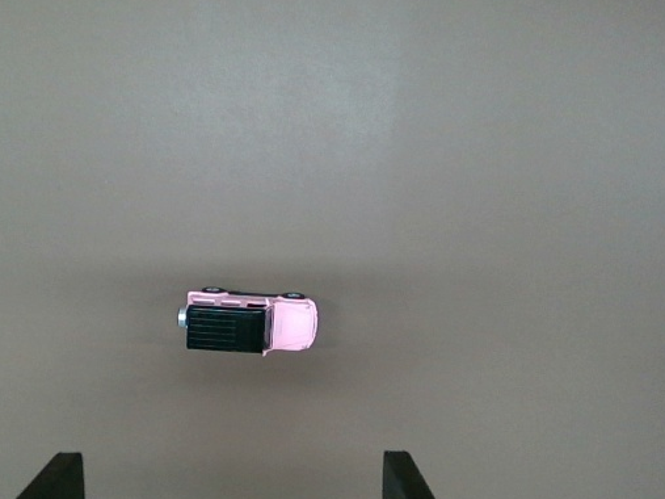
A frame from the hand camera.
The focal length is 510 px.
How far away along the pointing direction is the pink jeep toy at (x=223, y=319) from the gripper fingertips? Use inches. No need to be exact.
11 inches
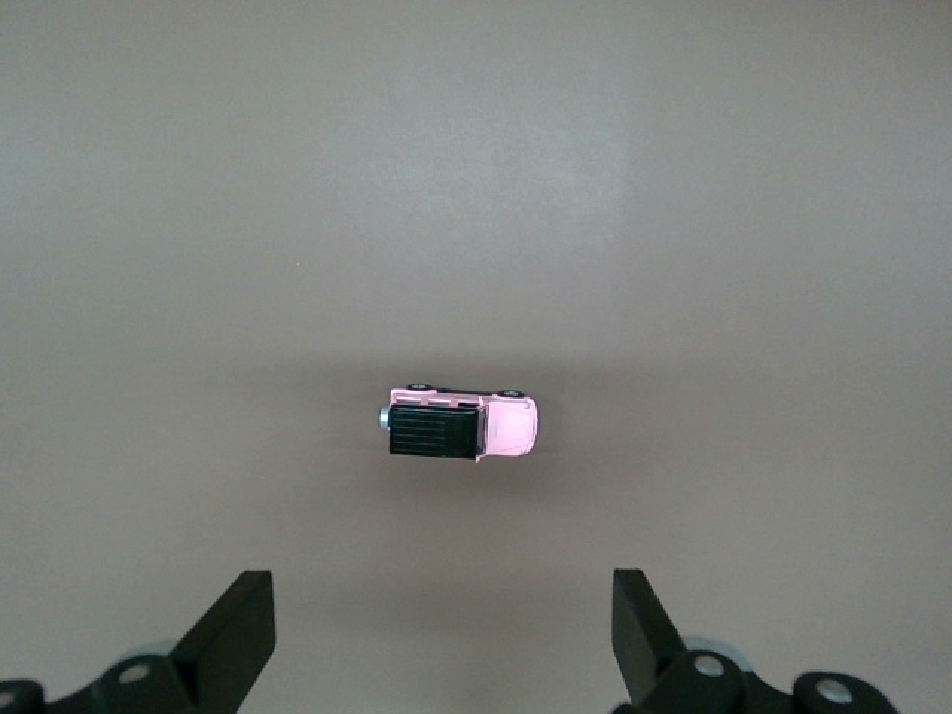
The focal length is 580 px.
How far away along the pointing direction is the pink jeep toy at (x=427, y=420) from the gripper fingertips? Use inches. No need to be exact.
11 inches
